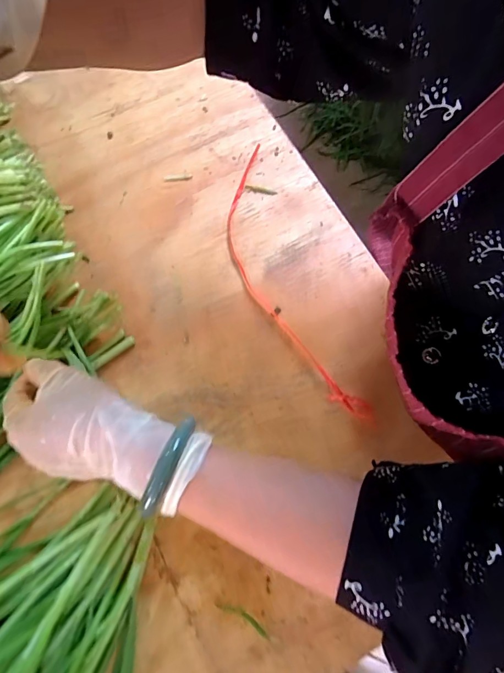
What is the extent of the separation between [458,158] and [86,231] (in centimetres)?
34.4

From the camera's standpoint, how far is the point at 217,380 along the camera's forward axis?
0.364 m

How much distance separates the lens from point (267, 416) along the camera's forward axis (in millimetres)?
355

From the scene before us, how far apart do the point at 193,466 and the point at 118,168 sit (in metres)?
0.338

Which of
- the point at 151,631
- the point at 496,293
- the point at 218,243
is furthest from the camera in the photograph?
the point at 218,243

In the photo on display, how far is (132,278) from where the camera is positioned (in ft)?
1.270

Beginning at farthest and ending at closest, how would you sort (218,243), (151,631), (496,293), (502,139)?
(218,243) > (151,631) > (496,293) > (502,139)

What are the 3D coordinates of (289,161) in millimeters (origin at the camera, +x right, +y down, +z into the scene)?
(41, -193, 433)

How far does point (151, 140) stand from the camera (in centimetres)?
43.6

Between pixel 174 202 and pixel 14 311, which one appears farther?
pixel 174 202

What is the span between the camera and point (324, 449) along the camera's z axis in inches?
13.64

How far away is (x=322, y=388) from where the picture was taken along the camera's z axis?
0.364m

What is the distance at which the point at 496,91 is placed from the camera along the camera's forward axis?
0.559ft

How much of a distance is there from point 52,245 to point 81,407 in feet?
0.497

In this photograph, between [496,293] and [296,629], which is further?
[296,629]

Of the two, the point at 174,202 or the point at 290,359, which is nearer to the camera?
the point at 290,359

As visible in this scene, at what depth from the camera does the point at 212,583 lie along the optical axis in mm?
318

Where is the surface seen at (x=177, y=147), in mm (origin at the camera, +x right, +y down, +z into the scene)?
(-82, -208, 433)

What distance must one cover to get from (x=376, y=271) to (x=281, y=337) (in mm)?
120

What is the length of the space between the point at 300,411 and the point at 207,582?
15.9 centimetres

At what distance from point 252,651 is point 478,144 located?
371mm

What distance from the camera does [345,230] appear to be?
410 millimetres

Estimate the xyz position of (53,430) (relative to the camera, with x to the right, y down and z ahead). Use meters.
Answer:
(-0.124, 0.059, 0.245)
